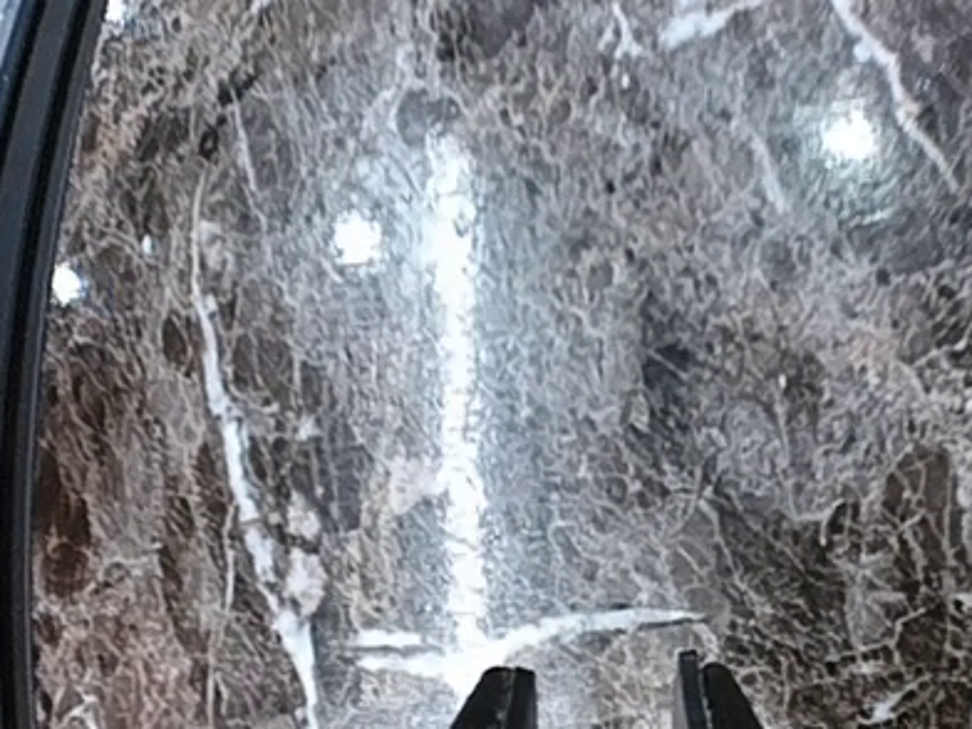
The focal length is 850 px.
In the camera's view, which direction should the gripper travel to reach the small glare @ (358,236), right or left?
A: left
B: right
A
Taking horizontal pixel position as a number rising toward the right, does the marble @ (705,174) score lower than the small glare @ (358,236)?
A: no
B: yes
A
